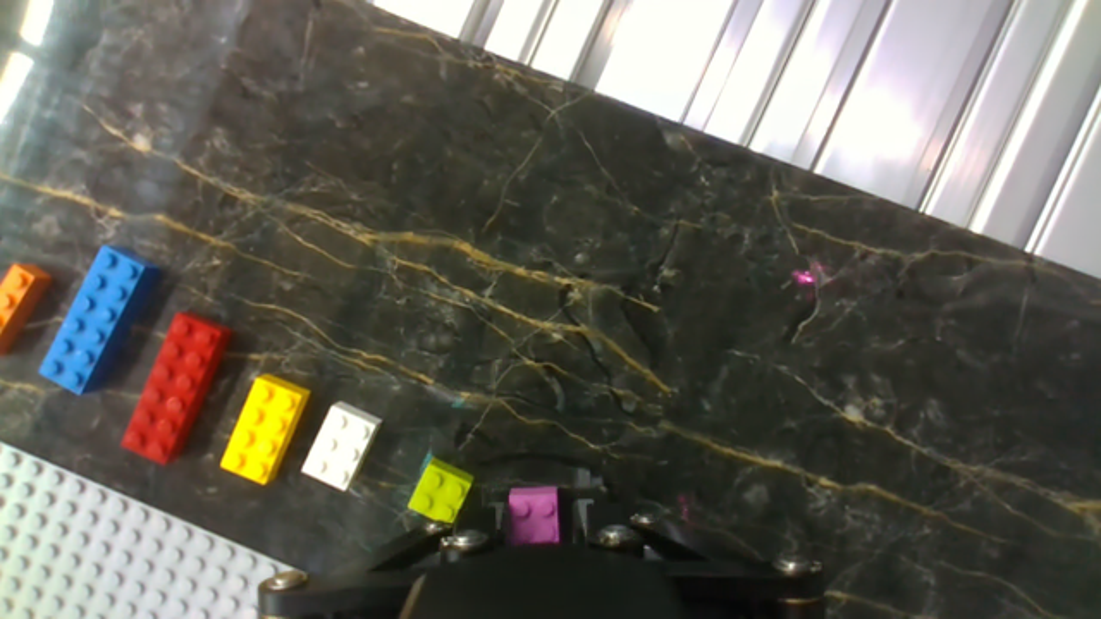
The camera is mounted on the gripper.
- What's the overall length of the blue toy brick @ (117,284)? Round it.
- ~5 centimetres
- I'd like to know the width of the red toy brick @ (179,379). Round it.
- ~2 centimetres
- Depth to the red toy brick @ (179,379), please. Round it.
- ~25 centimetres
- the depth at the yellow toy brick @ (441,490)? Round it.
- ~26 centimetres
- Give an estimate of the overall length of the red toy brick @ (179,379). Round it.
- ~5 centimetres
